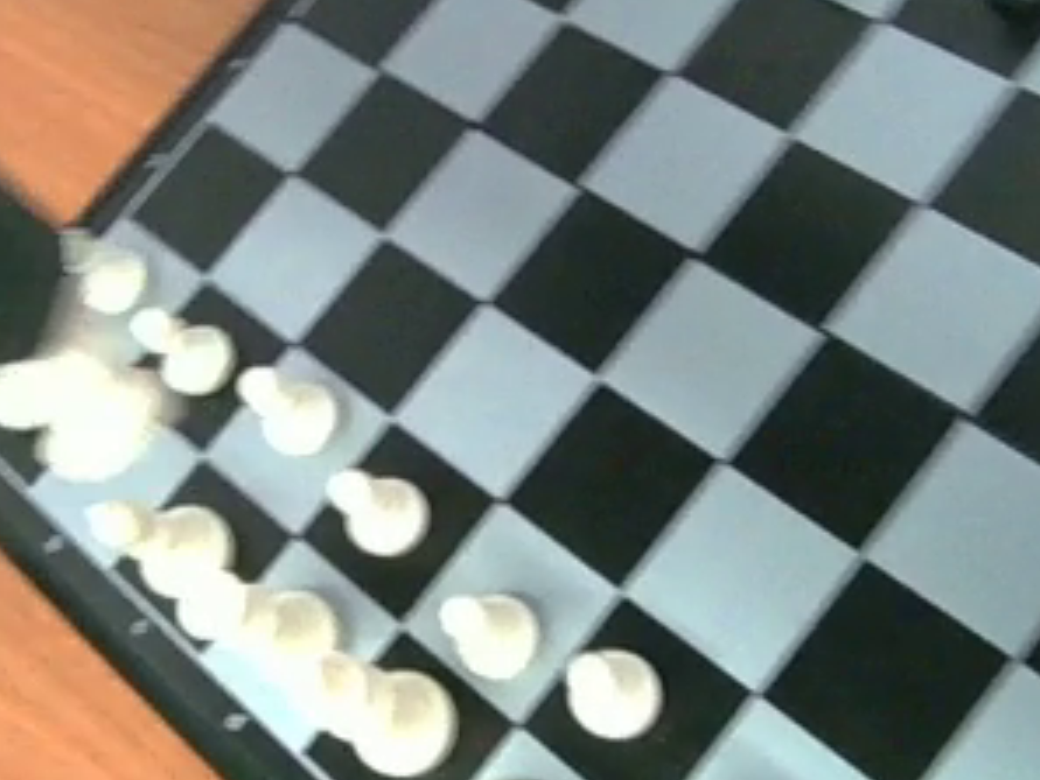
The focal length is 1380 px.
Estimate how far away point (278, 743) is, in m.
0.271
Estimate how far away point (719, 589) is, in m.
0.254
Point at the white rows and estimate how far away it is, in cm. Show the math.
Location: (484, 634)
Opposite edges: (449, 638), (541, 638)
Apparent size = 541 − 449 = 92 px
True size ≈ 1.7 cm
Distance from the camera = focal length × true size ÷ apparent size = 1380 × 1.7 ÷ 92 = 25.5 cm
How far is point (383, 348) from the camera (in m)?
0.296
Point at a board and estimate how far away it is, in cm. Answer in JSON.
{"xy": [835, 396], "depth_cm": 26.0}
